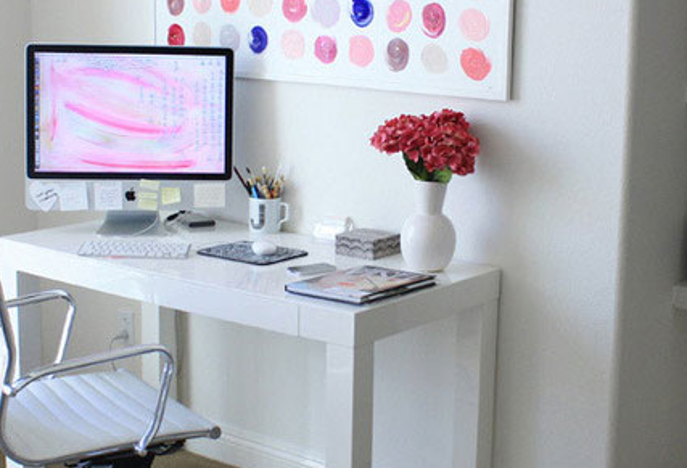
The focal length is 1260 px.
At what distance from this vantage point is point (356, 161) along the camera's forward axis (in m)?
3.31

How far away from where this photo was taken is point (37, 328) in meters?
3.41

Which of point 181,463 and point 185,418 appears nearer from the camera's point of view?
point 185,418

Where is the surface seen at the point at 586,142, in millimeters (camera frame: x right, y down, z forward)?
(559, -211, 2881)

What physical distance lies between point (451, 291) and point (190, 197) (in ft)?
2.91

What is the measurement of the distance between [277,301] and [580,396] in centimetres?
78

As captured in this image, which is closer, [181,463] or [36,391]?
[36,391]

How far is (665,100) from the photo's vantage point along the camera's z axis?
9.72 ft

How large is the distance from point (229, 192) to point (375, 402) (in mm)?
740

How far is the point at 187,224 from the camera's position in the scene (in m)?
3.49

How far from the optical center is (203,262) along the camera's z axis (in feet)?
10.1

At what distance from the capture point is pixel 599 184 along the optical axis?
113 inches

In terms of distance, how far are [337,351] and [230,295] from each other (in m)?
0.32

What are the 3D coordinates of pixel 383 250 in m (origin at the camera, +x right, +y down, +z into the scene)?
(0.10, 0.04, 3.13)

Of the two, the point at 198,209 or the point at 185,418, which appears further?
the point at 198,209

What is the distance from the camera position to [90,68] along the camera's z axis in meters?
3.37

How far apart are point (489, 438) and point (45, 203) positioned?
52.3 inches

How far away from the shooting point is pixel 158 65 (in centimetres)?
336

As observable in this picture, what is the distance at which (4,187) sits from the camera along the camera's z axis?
404cm

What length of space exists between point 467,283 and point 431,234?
0.47 ft

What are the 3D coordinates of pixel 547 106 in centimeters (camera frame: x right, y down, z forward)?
(48, -30, 293)
